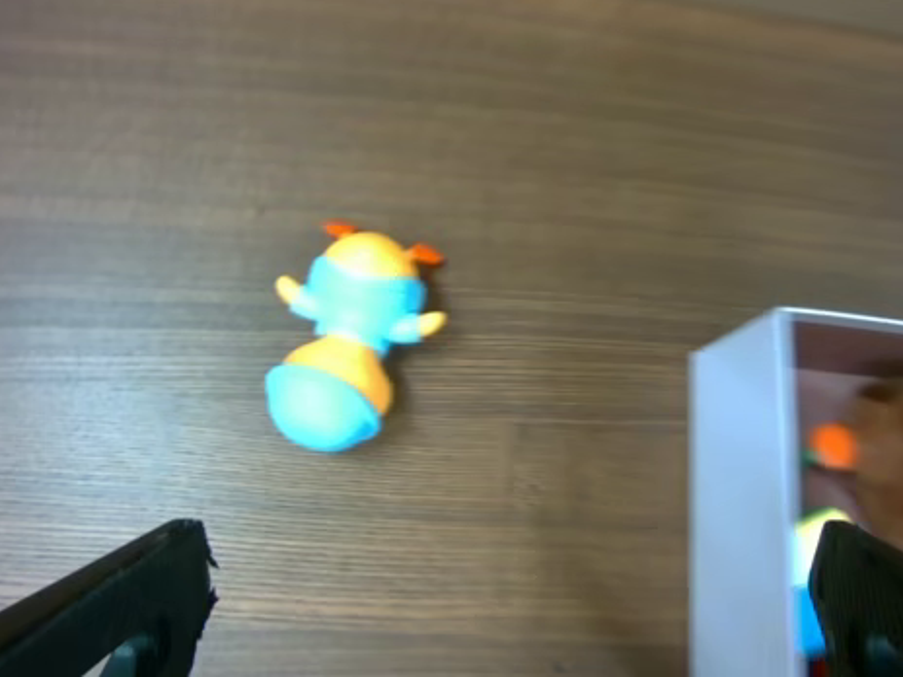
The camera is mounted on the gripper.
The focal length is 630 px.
As the picture shows it, must the box at pixel (779, 374) be moved right or left so that it lines up with the unmoving gripper?
Left.
Does a forward translation of 0.3 m leave the gripper's fingertips short of the point level with the box at pixel (779, 374)? True or false?
False.
